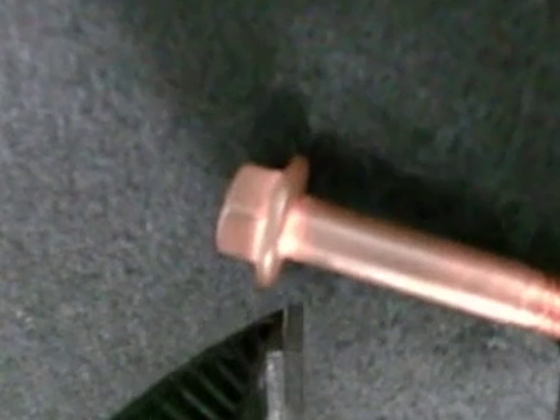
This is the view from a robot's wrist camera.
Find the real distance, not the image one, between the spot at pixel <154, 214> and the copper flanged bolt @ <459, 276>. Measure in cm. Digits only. 5.6
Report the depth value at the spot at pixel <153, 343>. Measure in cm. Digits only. 15.4
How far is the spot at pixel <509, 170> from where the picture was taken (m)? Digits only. 0.099
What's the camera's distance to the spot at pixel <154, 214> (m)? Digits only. 0.131
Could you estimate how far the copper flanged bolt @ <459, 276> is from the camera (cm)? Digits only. 10.2
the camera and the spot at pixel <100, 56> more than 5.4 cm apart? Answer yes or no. Yes
